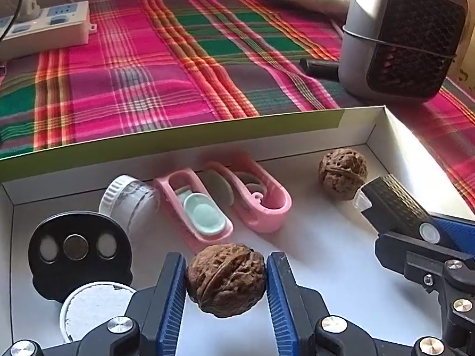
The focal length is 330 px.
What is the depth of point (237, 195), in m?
0.163
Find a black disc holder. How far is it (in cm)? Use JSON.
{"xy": [80, 251], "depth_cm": 11.9}
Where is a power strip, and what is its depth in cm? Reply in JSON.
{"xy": [7, 45], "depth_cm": 25.1}
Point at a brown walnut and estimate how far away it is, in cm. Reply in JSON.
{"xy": [224, 279], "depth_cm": 10.7}
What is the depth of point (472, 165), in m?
0.235
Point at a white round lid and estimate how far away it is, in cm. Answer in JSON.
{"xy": [93, 310], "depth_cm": 9.8}
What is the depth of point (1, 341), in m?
0.098
